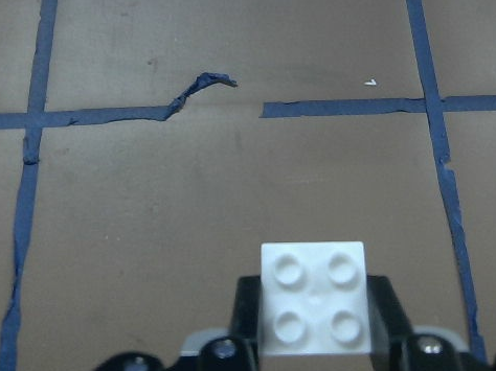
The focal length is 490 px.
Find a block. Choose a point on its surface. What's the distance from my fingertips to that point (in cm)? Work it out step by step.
Where the fingertips would meet: at (313, 306), depth ≈ 16.0 cm
Block: at (313, 282), depth ≈ 14.6 cm
Forward = object depth - fingertip depth = 14.6 - 16.0 = -1.4 cm
Right of the fingertips ≈ -0.1 cm
Down from the fingertips ≈ -1.2 cm
Distance = √(forward² + right² + down²) = √((-1.4)² + (-0.1)² + (-1.2)²) = 1.8 cm
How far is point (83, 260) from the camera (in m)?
0.263
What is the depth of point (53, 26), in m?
0.311
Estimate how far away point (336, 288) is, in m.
0.146
